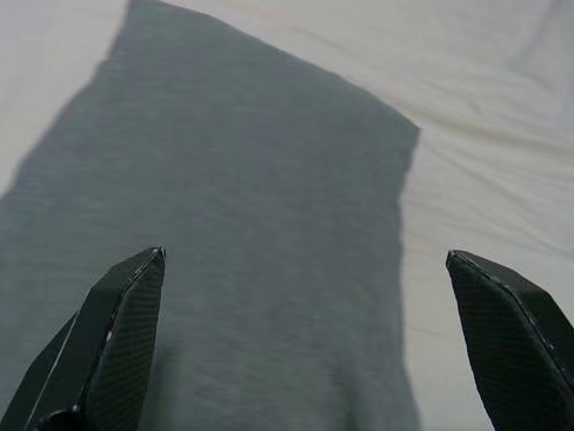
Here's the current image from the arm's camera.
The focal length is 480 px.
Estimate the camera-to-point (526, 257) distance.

16.6 inches or so.

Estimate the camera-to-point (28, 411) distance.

2.6 inches or so.

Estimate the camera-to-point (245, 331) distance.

7.7 inches or so.

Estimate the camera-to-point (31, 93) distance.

17.6 inches or so.

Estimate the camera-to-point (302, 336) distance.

8.1 inches or so.

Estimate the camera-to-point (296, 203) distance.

9.8 inches or so.

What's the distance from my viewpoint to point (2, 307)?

Roughly 7.4 inches.

